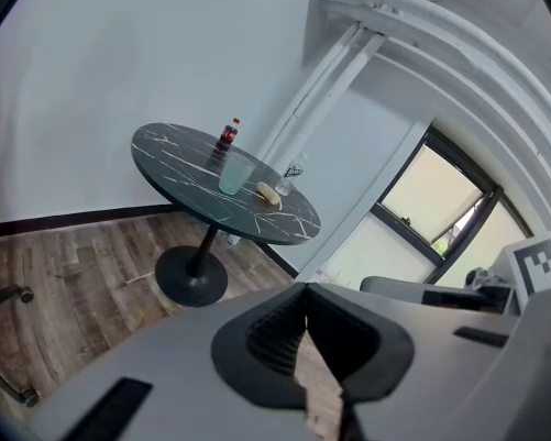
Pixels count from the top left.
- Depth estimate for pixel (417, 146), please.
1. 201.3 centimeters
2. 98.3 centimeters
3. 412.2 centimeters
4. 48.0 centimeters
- 2
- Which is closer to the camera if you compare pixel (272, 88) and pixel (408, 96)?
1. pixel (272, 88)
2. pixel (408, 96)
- 2
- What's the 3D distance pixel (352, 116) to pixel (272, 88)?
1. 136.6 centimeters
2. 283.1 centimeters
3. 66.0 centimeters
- 3
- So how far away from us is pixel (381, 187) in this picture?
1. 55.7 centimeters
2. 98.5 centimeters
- 2
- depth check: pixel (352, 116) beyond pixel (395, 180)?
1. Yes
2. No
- 2
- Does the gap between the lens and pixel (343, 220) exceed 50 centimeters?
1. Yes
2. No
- 1
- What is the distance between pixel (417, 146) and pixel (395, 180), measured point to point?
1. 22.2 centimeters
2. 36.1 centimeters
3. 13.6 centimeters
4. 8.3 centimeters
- 2
